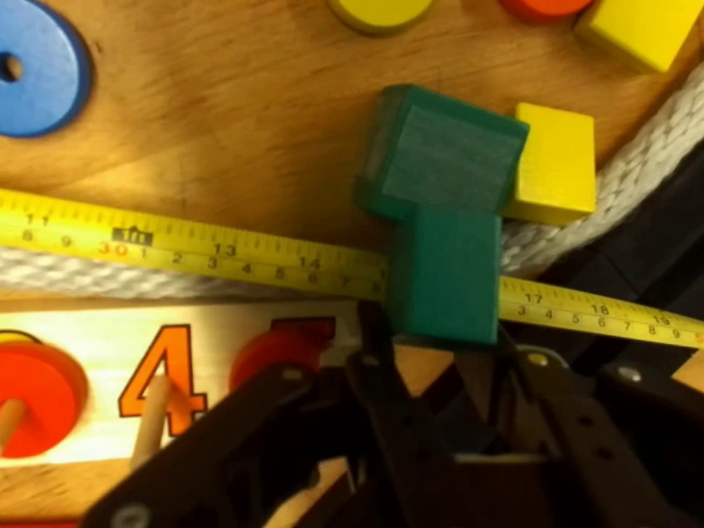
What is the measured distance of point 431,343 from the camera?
5.51 inches

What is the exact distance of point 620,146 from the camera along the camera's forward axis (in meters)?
0.195

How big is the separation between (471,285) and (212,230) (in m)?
0.074

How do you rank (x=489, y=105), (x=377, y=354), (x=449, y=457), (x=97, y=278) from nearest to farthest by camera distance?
(x=449, y=457) < (x=377, y=354) < (x=97, y=278) < (x=489, y=105)

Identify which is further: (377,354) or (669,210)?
(669,210)

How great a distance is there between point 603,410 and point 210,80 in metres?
0.135

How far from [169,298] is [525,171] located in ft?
0.383

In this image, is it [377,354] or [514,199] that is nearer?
[377,354]

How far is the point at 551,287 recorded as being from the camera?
18.2 centimetres

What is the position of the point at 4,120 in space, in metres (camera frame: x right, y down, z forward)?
(-0.096, -0.040, 0.144)

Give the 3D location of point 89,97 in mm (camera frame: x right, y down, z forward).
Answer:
(-77, -49, 155)

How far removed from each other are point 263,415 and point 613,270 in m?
0.141

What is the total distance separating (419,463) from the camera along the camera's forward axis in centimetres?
8.5

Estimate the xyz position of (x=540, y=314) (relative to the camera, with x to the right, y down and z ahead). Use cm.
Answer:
(6.1, 1.6, 17.6)

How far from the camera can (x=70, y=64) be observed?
14.4 centimetres

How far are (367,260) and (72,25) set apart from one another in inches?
4.24

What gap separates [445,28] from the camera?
0.171 m

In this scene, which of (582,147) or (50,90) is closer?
(50,90)

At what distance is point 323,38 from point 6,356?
133 millimetres

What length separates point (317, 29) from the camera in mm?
163

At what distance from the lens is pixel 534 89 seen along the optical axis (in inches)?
7.21

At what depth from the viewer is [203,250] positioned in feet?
0.493

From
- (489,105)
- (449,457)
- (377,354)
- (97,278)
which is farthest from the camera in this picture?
(489,105)
